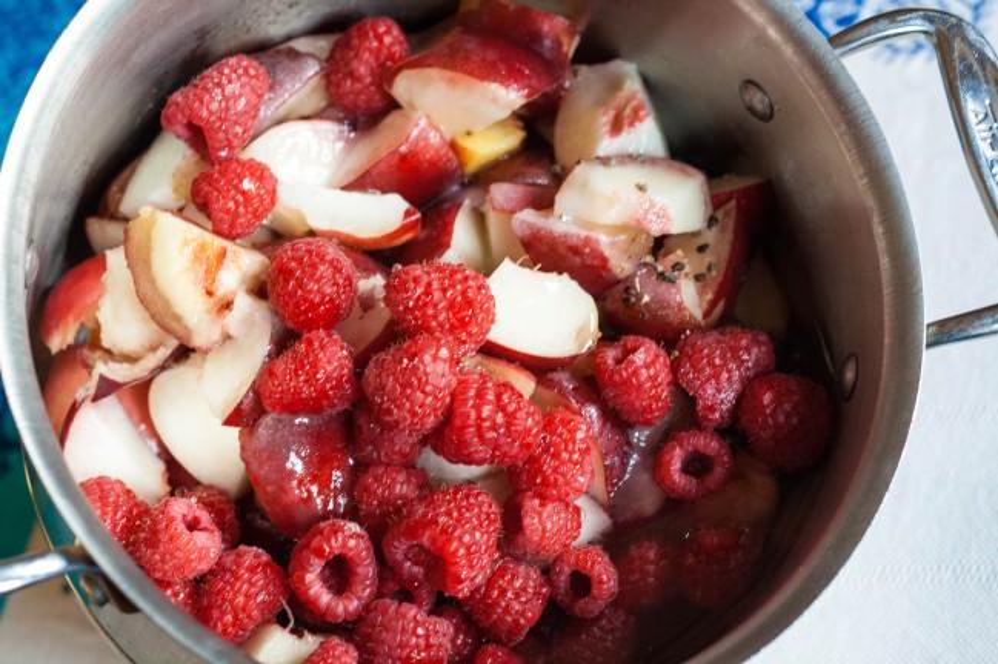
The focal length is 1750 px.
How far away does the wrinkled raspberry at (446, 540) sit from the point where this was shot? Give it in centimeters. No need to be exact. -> 35
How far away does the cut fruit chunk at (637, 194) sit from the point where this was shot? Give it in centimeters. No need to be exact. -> 40
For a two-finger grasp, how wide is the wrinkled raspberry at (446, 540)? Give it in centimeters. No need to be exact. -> 2
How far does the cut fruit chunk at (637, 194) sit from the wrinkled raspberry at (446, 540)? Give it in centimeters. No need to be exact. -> 10
